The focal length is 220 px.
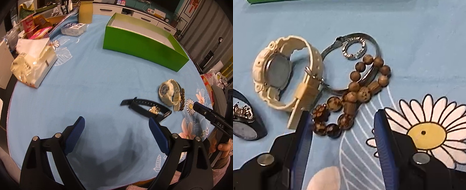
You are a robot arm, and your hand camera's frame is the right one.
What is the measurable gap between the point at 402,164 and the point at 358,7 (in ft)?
0.598

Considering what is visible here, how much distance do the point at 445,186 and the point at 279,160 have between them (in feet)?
0.204

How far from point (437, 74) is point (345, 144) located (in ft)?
0.280

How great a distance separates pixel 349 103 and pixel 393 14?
9.9 centimetres

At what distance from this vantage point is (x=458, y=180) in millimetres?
75

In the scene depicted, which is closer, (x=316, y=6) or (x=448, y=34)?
(x=448, y=34)

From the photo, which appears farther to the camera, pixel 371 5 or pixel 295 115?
pixel 371 5

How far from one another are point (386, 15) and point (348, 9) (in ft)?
0.150

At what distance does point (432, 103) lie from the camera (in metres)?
0.151

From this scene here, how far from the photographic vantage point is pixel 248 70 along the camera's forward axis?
0.796ft

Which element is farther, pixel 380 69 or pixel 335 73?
pixel 335 73

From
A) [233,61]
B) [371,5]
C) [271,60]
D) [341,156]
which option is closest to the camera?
[341,156]

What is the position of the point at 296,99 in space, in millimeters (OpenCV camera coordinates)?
(-41, 4, 170)

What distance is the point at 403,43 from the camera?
18.1cm

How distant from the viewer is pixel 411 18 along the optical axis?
0.621 feet

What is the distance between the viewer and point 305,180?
15.9 centimetres

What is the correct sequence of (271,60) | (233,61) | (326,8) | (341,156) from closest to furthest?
1. (341,156)
2. (271,60)
3. (326,8)
4. (233,61)

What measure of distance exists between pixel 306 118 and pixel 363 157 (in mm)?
58

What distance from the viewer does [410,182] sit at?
0.247ft

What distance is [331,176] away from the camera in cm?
15.4

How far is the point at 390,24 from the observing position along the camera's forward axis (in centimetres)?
19.6

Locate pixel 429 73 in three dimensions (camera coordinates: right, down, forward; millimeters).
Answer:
(61, -15, 161)

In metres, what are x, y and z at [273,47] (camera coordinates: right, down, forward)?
(-0.067, -0.040, 0.184)
